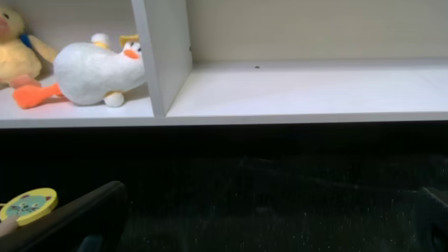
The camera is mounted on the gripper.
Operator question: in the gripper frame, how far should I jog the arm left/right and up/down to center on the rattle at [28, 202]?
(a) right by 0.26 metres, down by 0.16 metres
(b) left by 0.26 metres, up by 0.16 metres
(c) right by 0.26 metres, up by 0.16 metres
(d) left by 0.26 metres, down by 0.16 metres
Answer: (d)
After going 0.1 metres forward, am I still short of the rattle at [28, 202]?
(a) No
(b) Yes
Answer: (b)
